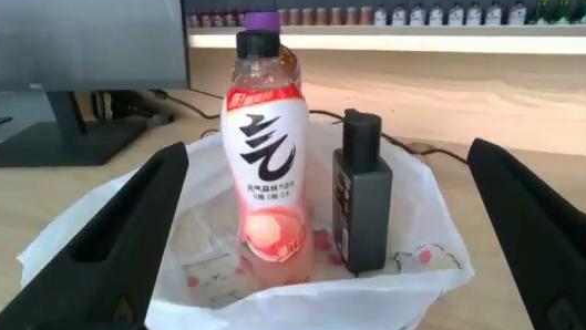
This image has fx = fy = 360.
Operator: Farther one, point <11, 257> or point <336, 315>?
Robot: Point <11, 257>.
Operator: How far back from the lens is point <358, 275>?
Robot: 33.4 centimetres.
Operator: How far from the camera would you say point <526, 215> is?
Robot: 9.2 centimetres.
Operator: dist point <336, 315> to point <11, 257>?
Robot: 35.4 centimetres.
Operator: How far does the camera sit from point <246, 184>?
Robot: 27.2 centimetres.
Operator: What depth does the camera see point <505, 319> at?
Robot: 28.5 centimetres.
